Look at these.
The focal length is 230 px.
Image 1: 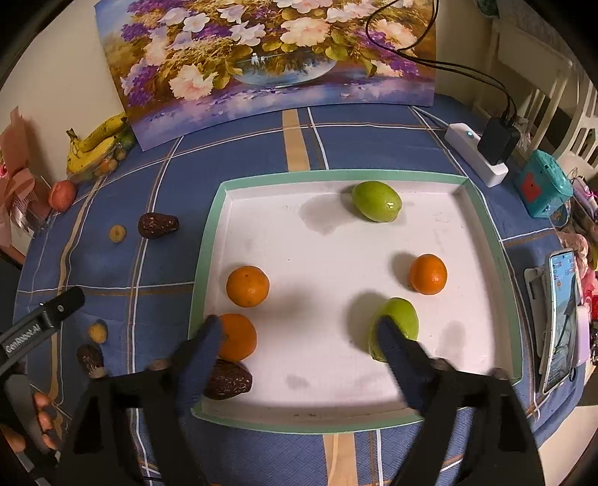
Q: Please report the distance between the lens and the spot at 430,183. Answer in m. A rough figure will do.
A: 0.22 m.
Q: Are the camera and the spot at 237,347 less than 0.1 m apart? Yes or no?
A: No.
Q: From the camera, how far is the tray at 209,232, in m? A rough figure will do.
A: 0.21 m.
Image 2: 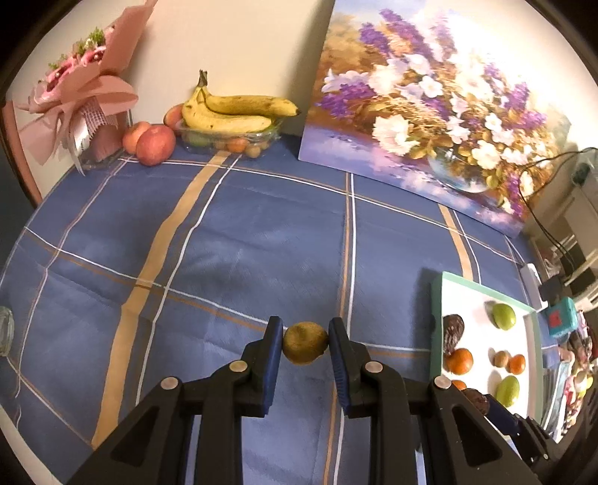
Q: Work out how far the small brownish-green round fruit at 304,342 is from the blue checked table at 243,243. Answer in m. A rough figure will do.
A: 0.18 m.
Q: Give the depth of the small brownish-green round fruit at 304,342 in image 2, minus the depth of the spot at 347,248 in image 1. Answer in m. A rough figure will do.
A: -0.10 m.
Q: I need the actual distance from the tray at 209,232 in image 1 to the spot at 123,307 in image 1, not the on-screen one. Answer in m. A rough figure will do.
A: 0.15 m.
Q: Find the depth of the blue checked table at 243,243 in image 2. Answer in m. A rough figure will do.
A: 0.26 m.
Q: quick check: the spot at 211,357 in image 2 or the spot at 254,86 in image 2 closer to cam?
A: The spot at 211,357 in image 2.
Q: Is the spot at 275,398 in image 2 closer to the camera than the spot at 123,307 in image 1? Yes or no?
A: Yes.
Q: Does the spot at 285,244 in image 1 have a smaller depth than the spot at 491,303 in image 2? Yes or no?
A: Yes.
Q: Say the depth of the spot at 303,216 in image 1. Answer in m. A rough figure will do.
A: 0.23 m.
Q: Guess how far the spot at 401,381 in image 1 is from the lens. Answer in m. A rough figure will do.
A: 0.07 m.
